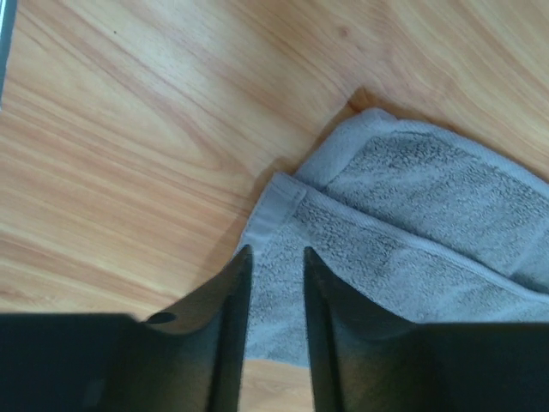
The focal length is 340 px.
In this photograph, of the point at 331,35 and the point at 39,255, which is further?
the point at 39,255

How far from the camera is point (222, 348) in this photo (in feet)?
0.222

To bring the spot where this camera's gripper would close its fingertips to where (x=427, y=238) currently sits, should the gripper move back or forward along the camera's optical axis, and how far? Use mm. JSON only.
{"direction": "forward", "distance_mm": 20}

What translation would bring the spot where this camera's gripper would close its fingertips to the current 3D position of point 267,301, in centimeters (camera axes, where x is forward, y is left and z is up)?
(4.2, 0.6, -3.3)

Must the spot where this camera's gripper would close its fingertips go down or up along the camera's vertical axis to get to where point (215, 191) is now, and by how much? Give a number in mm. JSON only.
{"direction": "up", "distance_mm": 28}

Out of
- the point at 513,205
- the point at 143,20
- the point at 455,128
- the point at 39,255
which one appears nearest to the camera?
the point at 143,20

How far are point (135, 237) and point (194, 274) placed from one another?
0.040 meters

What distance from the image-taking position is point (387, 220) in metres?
0.159

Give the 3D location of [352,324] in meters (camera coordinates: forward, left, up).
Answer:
(0.069, -0.015, -0.024)

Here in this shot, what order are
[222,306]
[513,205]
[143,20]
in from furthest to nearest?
1. [513,205]
2. [143,20]
3. [222,306]

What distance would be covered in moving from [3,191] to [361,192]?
0.161 meters

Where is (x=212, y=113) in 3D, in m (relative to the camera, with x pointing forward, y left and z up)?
(0.125, 0.025, 0.035)

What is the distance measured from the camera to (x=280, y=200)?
0.148 metres

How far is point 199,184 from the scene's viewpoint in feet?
0.485

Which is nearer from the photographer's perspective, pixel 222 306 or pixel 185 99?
pixel 222 306

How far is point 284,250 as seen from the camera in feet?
0.552

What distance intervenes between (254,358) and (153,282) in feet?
0.294

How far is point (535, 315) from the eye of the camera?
216 mm

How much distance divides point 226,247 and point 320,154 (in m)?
0.076

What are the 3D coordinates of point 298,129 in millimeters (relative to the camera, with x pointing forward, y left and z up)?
(130, -7, 31)

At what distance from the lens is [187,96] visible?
0.120 metres

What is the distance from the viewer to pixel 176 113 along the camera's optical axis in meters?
0.125

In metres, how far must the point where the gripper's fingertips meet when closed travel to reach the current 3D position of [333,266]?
0.041

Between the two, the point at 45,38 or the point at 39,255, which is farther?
the point at 39,255

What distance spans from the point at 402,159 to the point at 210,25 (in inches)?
3.37

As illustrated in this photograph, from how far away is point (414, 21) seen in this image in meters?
0.104

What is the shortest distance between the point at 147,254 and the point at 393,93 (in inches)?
5.70
